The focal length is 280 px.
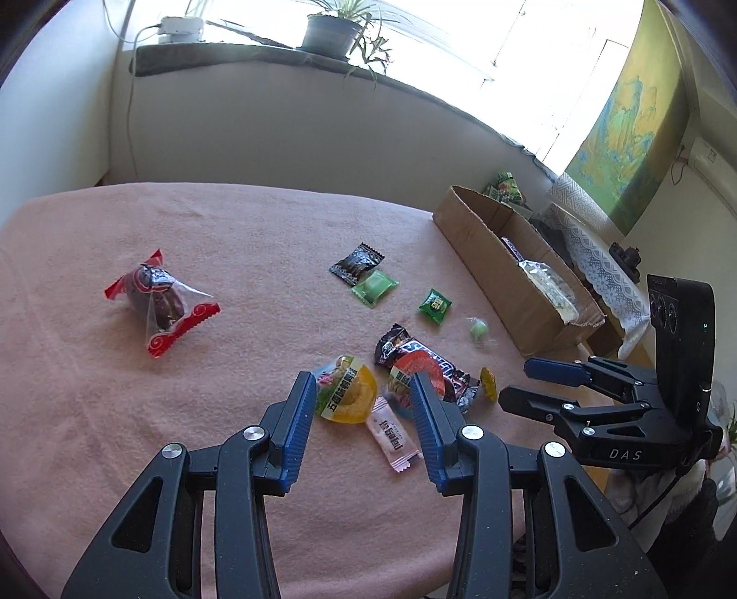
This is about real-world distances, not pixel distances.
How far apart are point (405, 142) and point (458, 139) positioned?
0.180 meters

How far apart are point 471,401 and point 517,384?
0.084m

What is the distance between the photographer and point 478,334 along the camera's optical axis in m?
0.255

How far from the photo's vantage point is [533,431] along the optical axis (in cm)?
19.9

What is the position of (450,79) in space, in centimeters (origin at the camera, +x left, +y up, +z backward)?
(-49.5, 128.4, -116.0)

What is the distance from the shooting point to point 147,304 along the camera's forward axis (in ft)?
0.456

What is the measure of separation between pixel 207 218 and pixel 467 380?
0.276 m

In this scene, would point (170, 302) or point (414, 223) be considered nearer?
point (170, 302)

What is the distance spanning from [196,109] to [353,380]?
2.230 feet

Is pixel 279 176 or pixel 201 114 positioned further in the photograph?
pixel 279 176

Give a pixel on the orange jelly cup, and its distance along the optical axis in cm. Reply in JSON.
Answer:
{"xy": [346, 392], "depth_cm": 15.9}

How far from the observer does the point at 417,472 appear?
0.498ft

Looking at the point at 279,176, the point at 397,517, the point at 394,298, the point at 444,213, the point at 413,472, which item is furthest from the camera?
the point at 279,176

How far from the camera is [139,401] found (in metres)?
0.118

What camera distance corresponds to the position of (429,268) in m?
0.313

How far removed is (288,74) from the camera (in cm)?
46.4

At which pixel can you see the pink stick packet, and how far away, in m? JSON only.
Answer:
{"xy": [392, 431], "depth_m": 0.162}

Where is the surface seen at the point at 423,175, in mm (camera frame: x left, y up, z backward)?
(-189, 410, -806)

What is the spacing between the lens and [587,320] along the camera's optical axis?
313 mm
